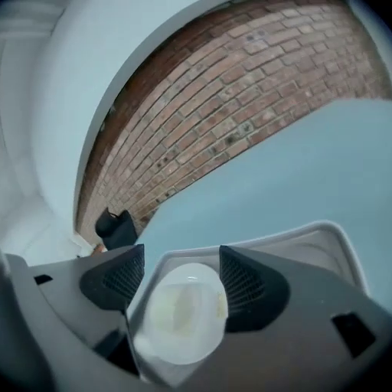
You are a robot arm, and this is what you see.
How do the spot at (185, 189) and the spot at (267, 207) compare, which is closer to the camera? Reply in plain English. The spot at (267, 207) is closest.
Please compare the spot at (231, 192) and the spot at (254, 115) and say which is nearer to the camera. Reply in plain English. Looks like the spot at (231, 192).
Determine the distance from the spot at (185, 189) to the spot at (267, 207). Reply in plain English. Just about 542 millimetres.
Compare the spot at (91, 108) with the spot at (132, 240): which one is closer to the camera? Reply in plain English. The nearer one is the spot at (91, 108).
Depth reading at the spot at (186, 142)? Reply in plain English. Roughly 583 millimetres.
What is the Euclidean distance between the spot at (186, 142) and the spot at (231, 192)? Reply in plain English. They're about 393 millimetres apart.
